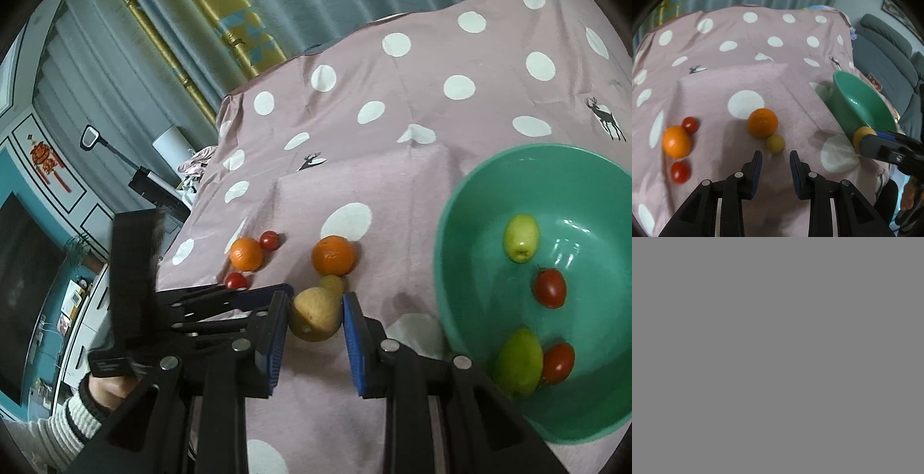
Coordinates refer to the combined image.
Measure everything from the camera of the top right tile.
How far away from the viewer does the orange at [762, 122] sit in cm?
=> Its depth is about 14.4 cm.
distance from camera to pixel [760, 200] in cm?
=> 11.8 cm.
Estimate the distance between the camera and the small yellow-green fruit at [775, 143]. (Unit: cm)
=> 14.8 cm.
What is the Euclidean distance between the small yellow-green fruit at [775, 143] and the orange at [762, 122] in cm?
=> Approximately 3.2 cm.
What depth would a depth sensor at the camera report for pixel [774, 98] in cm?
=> Somewhere near 21.5 cm.
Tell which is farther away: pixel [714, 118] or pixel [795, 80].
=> Pixel [795, 80].
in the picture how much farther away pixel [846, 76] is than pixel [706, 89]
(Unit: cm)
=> Pixel [846, 76] is 4.0 cm farther back.
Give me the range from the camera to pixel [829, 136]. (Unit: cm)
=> I'd estimate 16.6 cm.
